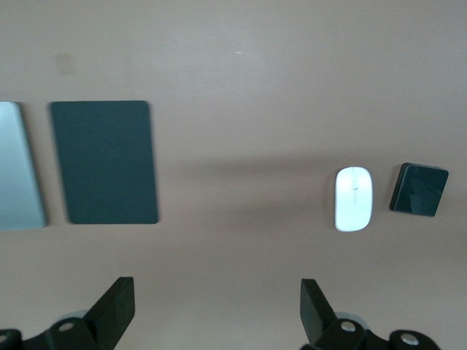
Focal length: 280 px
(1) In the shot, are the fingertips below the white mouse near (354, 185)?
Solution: Yes.
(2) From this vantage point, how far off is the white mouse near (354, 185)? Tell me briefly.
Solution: The camera is 459 mm from the white mouse near (354, 185).
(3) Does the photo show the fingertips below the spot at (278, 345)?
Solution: No.
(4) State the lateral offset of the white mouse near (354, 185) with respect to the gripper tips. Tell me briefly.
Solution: Just about 203 mm right.
